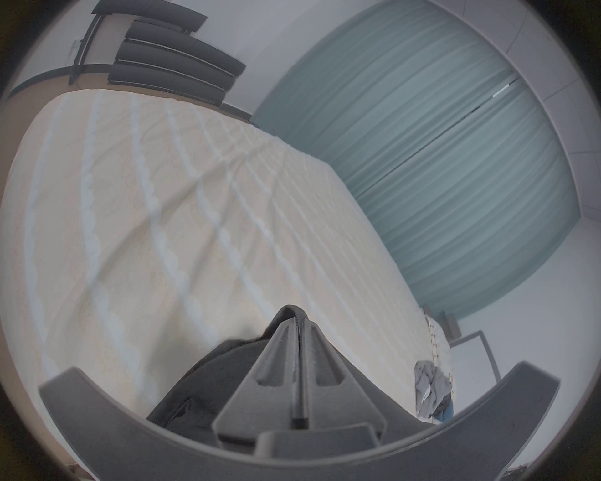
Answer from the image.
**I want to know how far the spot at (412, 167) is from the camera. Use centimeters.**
112.3 cm

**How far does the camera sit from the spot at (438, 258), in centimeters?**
118.8 cm

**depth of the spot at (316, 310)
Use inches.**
10.2 in

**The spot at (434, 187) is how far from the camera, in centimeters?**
107.9 cm

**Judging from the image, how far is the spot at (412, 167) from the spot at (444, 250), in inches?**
30.8 in

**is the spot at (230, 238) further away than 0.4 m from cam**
no

